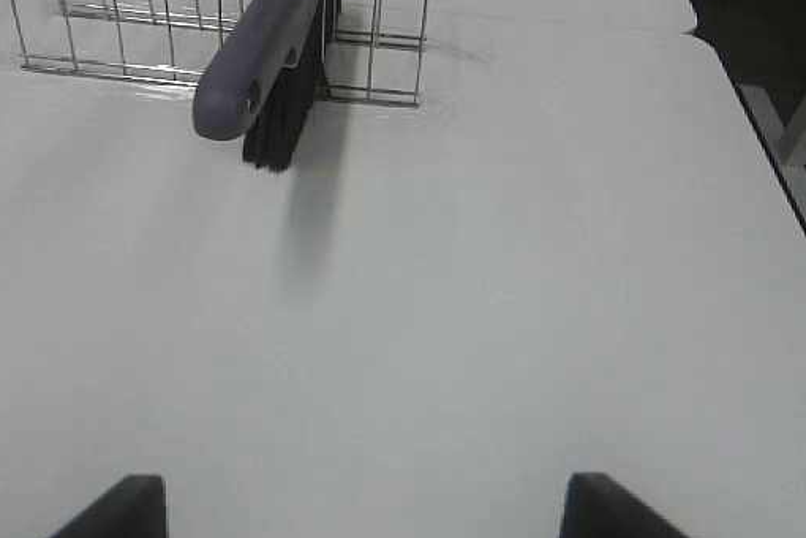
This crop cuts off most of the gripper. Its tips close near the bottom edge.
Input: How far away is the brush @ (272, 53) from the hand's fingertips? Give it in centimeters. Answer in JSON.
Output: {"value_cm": 32.2}
